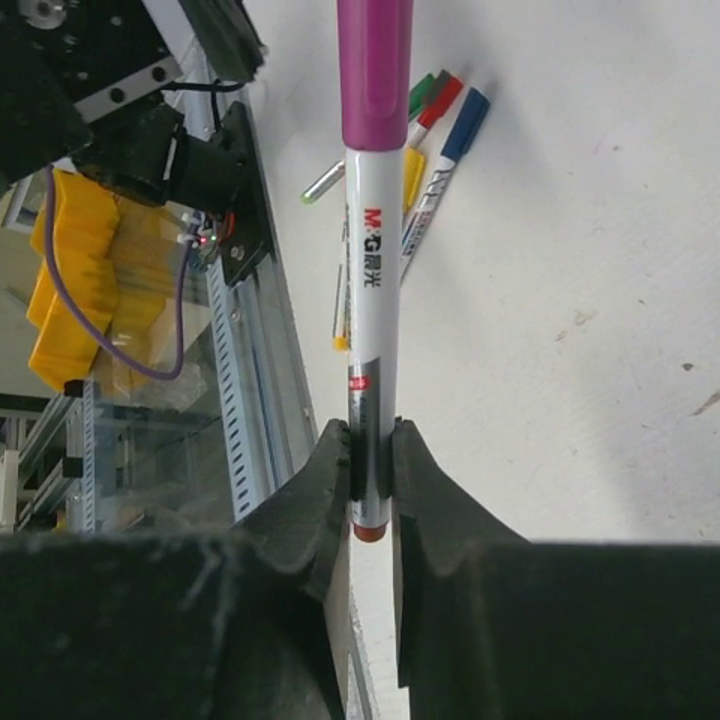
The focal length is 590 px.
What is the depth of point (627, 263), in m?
0.26
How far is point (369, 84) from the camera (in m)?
0.09
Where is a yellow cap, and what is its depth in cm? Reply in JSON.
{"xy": [419, 165], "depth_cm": 36.8}
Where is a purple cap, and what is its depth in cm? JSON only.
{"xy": [372, 26], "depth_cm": 8.6}
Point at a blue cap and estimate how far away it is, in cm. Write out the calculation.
Pixel: (476, 105)
Edge pixels: (451, 160), (481, 94)
Apparent size = sqrt((481 - 451)^2 + (160 - 94)^2) = 72 px
Physical size: about 3.9 cm
Depth = focal length * physical size / apparent size = 590 * 3.9 / 72 = 32.0 cm
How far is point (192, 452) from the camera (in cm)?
57.0
